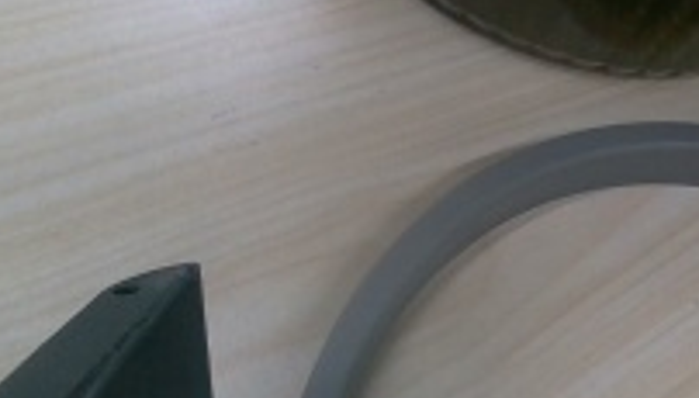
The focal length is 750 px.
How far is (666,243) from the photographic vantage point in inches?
7.18

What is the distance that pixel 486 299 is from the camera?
0.548 feet

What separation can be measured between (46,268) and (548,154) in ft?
0.382

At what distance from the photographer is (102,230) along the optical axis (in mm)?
164

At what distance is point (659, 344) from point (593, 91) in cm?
7.6

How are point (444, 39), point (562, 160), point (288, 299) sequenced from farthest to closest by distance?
point (444, 39), point (562, 160), point (288, 299)

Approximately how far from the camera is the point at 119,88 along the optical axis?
0.609 feet

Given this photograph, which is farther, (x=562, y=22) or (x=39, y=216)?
(x=562, y=22)

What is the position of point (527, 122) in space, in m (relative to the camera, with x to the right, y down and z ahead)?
(0.048, -0.020, 0.198)

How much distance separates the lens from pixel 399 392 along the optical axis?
0.499 ft

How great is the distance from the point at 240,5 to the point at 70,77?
0.158ft

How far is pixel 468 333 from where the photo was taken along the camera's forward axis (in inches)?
6.35

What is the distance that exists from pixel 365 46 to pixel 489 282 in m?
0.074

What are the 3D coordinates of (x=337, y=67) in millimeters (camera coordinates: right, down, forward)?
(-3, -34, 199)

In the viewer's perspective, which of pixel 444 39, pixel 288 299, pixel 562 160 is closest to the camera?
pixel 288 299

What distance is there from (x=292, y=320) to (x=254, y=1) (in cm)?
9.3

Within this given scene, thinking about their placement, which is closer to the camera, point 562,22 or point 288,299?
point 288,299

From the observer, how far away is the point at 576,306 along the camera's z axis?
169 millimetres

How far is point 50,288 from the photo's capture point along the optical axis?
0.155m

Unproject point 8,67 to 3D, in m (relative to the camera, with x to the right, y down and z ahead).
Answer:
(-0.079, -0.030, 0.185)

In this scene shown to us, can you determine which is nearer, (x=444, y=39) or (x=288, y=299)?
(x=288, y=299)

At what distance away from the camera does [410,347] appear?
0.158 meters

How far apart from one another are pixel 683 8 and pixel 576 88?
34 millimetres
